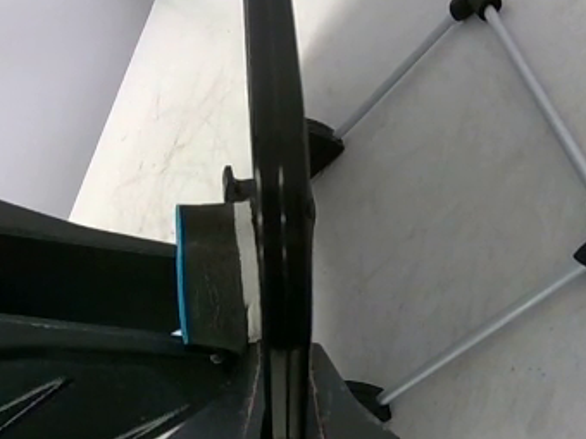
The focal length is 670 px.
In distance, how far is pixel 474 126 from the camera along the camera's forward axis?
0.898 ft

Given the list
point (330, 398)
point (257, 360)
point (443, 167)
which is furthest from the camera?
point (443, 167)

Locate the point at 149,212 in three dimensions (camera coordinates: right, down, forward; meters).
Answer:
(-0.117, -0.005, 0.551)

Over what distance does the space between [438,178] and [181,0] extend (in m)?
0.529

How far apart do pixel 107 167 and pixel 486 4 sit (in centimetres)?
50.6

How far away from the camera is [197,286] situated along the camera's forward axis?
0.155 meters

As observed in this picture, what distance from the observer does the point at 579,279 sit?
0.676 ft

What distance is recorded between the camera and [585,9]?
252 millimetres

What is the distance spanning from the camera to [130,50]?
0.860 m

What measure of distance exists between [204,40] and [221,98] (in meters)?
0.118

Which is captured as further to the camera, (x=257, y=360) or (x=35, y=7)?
(x=35, y=7)

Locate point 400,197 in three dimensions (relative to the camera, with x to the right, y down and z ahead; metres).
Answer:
(0.047, -0.009, 0.295)

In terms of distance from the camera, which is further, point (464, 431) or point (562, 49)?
point (562, 49)

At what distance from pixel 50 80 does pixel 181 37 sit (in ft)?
0.745

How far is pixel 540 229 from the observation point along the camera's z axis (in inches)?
8.89

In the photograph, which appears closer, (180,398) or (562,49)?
(180,398)

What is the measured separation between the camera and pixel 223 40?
1.861ft

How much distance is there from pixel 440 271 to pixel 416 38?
0.132 m

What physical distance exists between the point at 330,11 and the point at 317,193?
13.5cm

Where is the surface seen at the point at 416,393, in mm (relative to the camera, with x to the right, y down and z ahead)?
(45, 64, 241)

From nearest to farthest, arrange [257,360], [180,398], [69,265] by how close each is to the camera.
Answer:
1. [257,360]
2. [180,398]
3. [69,265]

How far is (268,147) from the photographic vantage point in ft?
0.257

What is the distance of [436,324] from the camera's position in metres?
0.246
